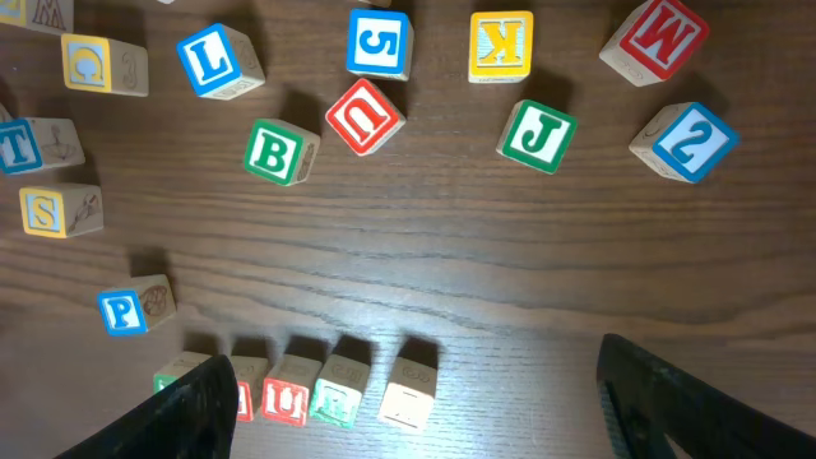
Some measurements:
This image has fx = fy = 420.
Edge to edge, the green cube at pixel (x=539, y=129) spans 0.032 metres.
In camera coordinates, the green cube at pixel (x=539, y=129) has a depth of 0.209 metres.
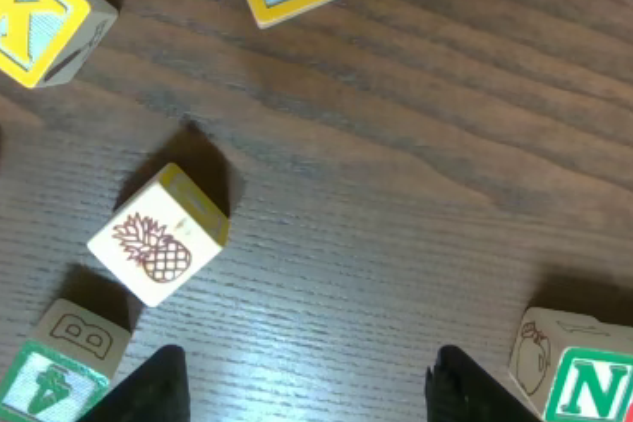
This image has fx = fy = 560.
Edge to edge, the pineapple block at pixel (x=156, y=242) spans 0.038 metres.
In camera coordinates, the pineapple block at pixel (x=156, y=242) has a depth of 0.167 metres.
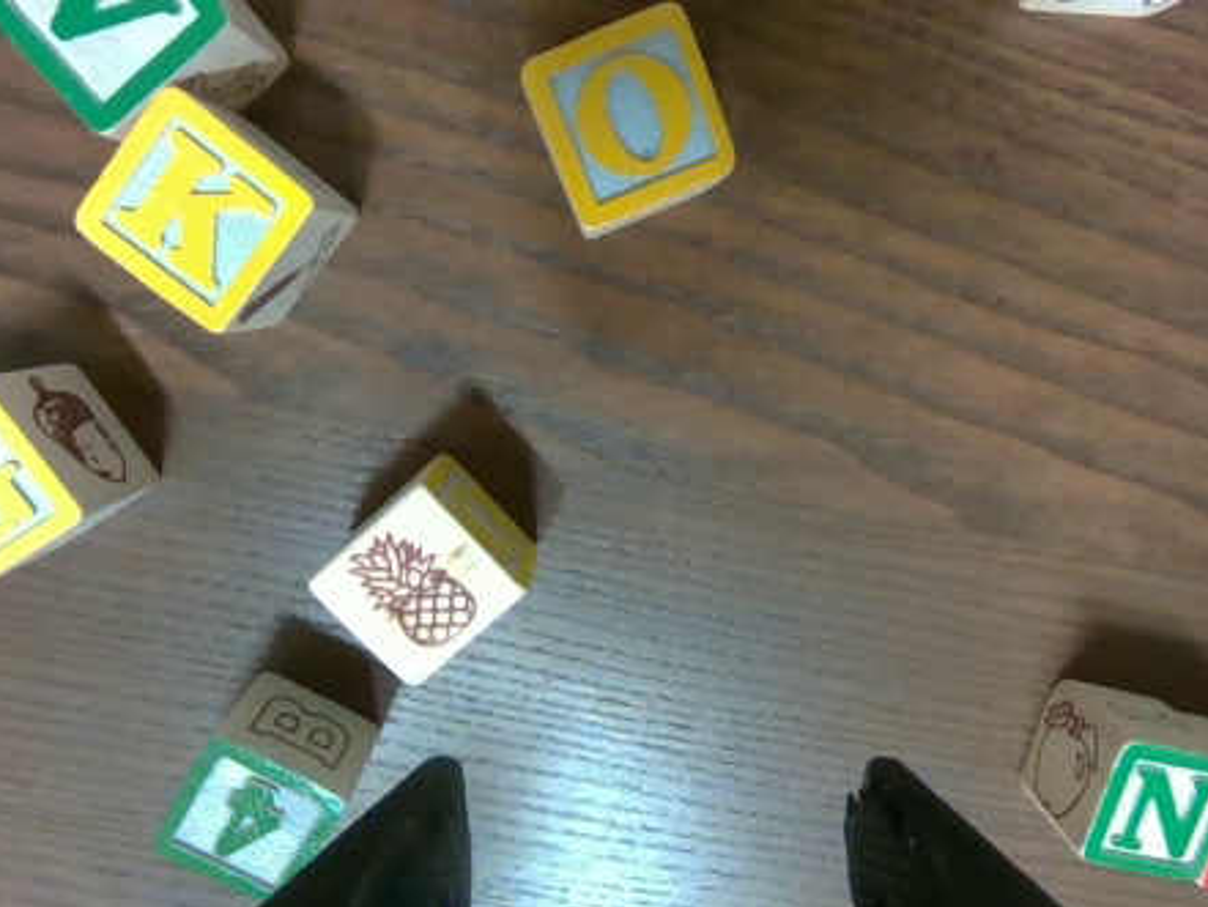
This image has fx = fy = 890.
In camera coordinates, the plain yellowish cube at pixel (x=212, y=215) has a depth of 0.149 metres.
